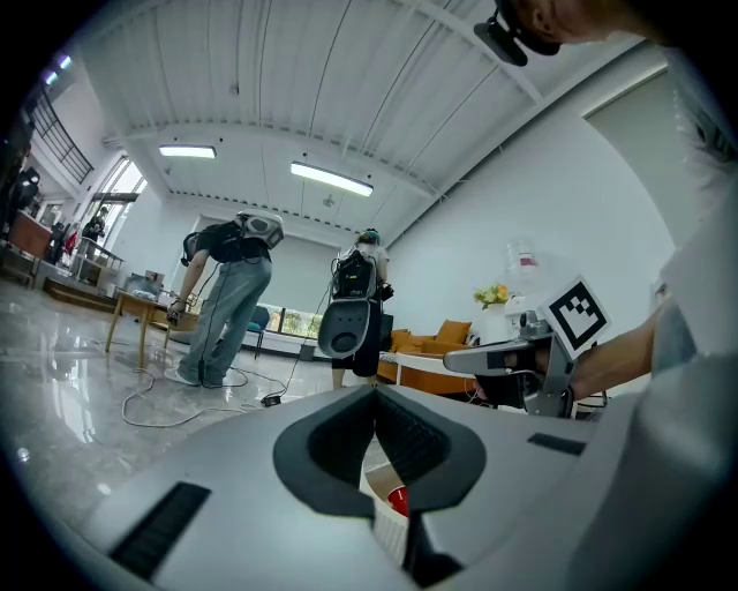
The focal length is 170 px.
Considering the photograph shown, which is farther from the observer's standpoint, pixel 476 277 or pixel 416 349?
pixel 416 349

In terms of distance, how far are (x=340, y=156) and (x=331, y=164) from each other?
0.41 metres

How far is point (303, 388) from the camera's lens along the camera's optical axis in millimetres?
1405

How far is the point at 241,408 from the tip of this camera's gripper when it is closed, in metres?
1.11

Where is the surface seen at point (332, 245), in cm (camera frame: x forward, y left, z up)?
(390.9, 94.0, 122.2)

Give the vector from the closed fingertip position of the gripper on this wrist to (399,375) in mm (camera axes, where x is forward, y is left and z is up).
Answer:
(498, -88, -232)

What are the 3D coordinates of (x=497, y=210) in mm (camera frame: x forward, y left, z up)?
(1524, -1324, 932)

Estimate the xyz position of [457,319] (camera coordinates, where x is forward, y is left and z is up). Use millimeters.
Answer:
(1849, -942, -239)

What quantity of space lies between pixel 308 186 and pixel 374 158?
1.29 metres

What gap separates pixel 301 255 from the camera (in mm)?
3626

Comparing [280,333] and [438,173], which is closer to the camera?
[438,173]

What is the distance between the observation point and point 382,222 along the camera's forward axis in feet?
11.43

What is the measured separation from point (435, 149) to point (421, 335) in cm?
254.9

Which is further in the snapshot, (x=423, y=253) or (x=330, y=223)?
(x=330, y=223)

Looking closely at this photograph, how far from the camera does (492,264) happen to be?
5.027 feet

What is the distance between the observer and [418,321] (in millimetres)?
2516

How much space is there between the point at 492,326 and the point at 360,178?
2779 mm

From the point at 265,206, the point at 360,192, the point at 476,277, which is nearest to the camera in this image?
the point at 476,277

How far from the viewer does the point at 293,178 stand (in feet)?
8.13

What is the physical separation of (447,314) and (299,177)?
3.12m

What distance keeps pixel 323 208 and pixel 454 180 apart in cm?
244.1

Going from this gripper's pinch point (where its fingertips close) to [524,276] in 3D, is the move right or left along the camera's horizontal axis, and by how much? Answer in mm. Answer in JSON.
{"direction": "right", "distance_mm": 1047}

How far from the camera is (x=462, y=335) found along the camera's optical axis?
1.58 m

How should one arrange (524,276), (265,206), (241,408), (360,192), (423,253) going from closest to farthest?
(241,408) → (524,276) → (360,192) → (423,253) → (265,206)

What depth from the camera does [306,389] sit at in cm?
137.8

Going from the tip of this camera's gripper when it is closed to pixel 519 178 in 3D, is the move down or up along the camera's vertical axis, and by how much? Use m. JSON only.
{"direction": "up", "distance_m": 1.273}

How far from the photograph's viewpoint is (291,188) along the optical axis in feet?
8.90
